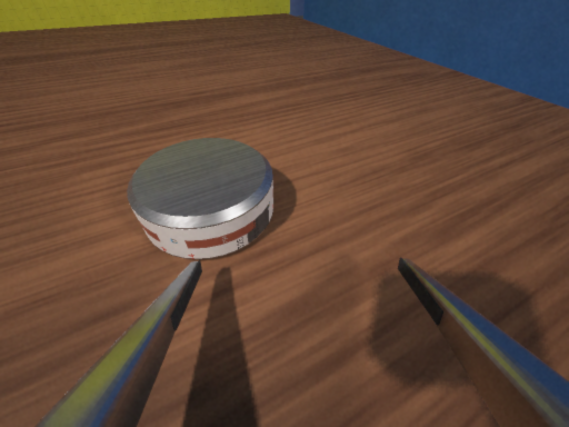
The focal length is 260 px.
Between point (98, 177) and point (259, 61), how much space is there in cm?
33.0

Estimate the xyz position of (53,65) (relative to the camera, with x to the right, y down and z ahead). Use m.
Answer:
(-0.351, -0.226, 0.392)

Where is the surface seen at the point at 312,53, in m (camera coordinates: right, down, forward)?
(0.051, -0.286, 0.462)

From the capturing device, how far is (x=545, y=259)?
156 millimetres

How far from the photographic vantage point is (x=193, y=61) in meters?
0.417

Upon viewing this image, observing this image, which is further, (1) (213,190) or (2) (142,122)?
(2) (142,122)

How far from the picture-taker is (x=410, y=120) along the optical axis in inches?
11.17

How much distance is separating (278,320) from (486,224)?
0.156 m

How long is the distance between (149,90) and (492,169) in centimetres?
38.7

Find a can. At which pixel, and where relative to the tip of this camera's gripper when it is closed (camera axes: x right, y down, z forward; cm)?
(202, 197), offset (-5.2, -3.4, 0.9)

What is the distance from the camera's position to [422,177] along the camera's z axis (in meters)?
0.212

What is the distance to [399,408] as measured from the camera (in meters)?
0.104

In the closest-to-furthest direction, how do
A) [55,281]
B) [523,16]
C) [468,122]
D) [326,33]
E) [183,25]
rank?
[55,281], [468,122], [523,16], [326,33], [183,25]

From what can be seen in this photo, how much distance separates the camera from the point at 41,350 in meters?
0.116

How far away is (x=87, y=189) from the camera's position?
0.193m

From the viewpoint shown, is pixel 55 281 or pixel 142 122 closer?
pixel 55 281

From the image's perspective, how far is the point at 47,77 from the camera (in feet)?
1.166

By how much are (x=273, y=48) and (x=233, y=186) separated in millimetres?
449
